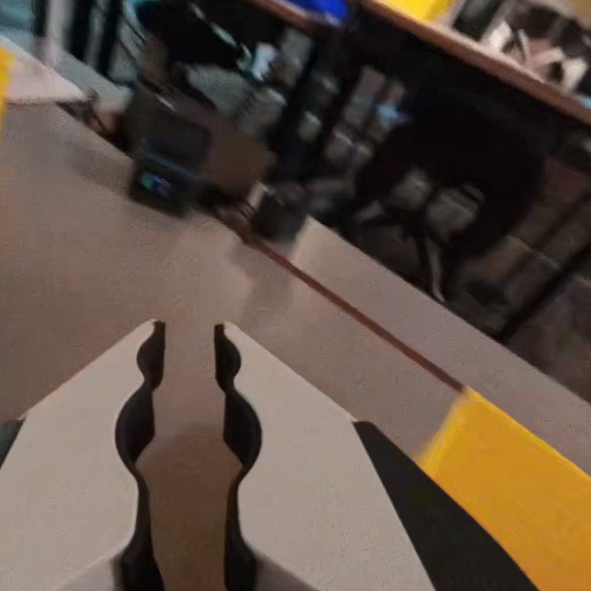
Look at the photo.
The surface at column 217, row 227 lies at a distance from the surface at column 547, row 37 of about 66.3 inches.
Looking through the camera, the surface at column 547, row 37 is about 74.9 inches away.
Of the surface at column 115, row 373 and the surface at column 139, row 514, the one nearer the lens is the surface at column 139, row 514.
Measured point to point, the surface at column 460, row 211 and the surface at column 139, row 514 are 130.5 inches apart.
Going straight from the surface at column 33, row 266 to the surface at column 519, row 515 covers 16.6 inches.
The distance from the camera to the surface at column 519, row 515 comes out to 14.1 inches.
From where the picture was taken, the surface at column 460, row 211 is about 126.9 inches away.
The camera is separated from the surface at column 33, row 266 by 15.9 inches.
